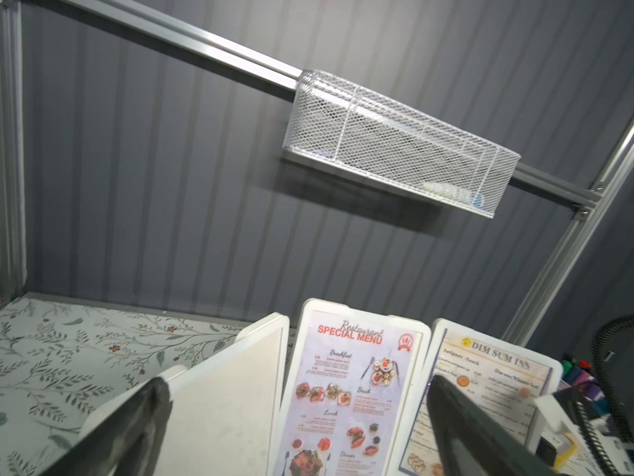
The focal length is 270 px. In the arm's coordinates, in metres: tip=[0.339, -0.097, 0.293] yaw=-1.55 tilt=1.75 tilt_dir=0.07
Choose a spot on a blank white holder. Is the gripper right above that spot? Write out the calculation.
Blank white holder: at (235, 395)
Spot straight below the gripper: below the picture
Gap right in the picture ≈ -0.017 m
Gap up in the picture ≈ 0.092 m
Picture right, in the arm's axes = (cos(yaw), sin(yaw)) = (cos(-1.55), sin(-1.55)) = (0.021, -1.000)
Picture up, in the arm's axes = (-sin(yaw), cos(yaw)) = (1.000, 0.021)
Move = gap right × picture right + gap up × picture up = -0.017 × (0.021, -1.000) + 0.092 × (1.000, 0.021) = (0.092, 0.019) m
Goal = tip + move = (0.339, -0.097) + (0.092, 0.019) = (0.431, -0.078) m
Length of the move = √(0.092² + 0.019²) = 0.094 m
Lined up (within 0.02 m)? 0.094 ≥ 0.02, so no
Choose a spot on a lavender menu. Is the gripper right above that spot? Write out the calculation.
Lavender menu: at (347, 392)
Spot straight below the gripper: below the picture
Gap right in the picture ≈ 0.107 m
Gap up in the picture ≈ 0.170 m
Picture right, in the arm's axes = (cos(yaw), sin(yaw)) = (cos(-1.55), sin(-1.55)) = (0.021, -1.000)
Picture up, in the arm's axes = (-sin(yaw), cos(yaw)) = (1.000, 0.021)
Move = gap right × picture right + gap up × picture up = 0.107 × (0.021, -1.000) + 0.170 × (1.000, 0.021) = (0.172, -0.103) m
Goal = tip + move = (0.339, -0.097) + (0.172, -0.103) = (0.511, -0.200) m
Length of the move = √(0.172² + (-0.103)²) = 0.200 m
Lined up (within 0.02 m)? 0.200 ≥ 0.02, so no
